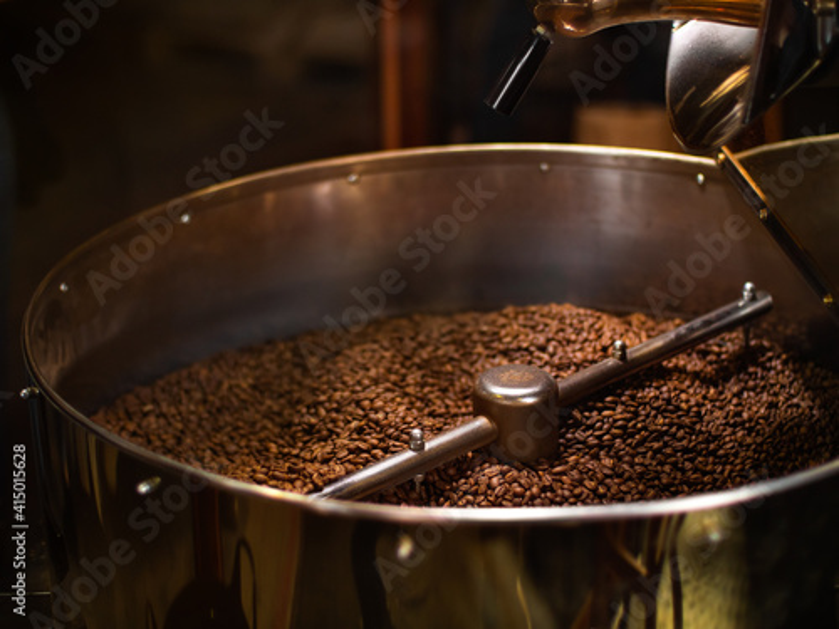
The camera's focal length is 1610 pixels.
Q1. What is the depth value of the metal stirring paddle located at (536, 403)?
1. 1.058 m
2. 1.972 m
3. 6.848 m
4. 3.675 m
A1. 1

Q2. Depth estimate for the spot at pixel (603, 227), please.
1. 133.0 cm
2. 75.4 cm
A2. 1

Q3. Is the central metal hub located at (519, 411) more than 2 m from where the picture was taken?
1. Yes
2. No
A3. 2

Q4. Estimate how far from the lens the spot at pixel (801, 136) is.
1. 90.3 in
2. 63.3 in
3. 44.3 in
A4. 3

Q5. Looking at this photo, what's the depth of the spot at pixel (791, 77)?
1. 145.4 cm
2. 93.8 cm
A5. 2

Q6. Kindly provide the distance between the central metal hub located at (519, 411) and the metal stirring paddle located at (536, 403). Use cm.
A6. 1.2 cm.

